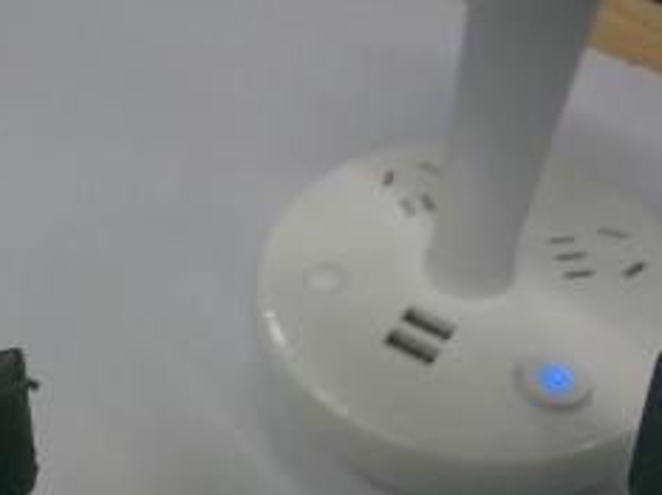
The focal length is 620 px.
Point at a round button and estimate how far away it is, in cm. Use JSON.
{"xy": [553, 377], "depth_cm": 14.3}
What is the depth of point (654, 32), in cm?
31.9
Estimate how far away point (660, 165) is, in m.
0.229
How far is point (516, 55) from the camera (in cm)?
11.2
